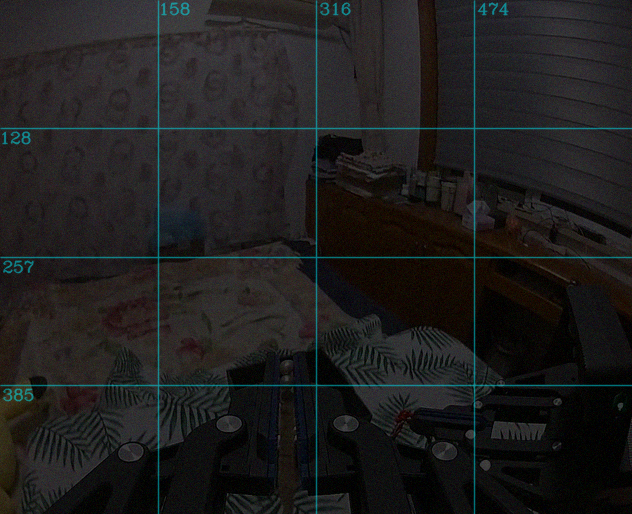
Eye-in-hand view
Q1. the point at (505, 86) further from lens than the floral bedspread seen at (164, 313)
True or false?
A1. true

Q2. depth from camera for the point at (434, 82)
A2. The depth is 1.73 m.

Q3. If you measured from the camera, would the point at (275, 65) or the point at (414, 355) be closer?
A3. That's the point at (414, 355).

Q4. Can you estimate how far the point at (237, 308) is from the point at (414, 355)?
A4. About 0.77 m, straight-line.

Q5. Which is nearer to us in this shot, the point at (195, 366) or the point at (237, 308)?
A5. The point at (195, 366) sits closer.

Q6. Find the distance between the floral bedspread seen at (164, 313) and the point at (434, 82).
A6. About 2.01 m, straight-line.

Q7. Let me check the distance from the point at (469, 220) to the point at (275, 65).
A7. Estimated: 1.62 m.

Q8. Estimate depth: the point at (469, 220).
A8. 1.36 m or so.

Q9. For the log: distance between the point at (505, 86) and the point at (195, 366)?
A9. Looks like 1.97 m.

